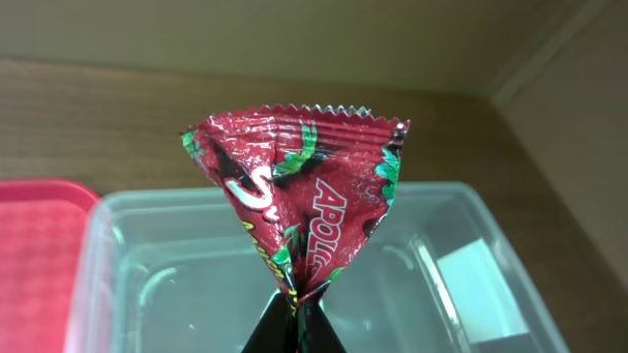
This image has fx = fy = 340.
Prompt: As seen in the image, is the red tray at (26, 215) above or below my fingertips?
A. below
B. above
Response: B.

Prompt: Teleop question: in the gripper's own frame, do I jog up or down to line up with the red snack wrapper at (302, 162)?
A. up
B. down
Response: A.

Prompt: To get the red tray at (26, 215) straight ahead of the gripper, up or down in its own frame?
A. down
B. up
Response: A.

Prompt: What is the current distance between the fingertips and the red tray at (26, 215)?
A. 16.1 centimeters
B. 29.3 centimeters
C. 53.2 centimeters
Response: B.

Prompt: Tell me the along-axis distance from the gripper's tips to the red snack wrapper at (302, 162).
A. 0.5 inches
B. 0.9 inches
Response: A.

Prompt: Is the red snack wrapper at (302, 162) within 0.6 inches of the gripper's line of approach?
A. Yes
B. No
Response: B.

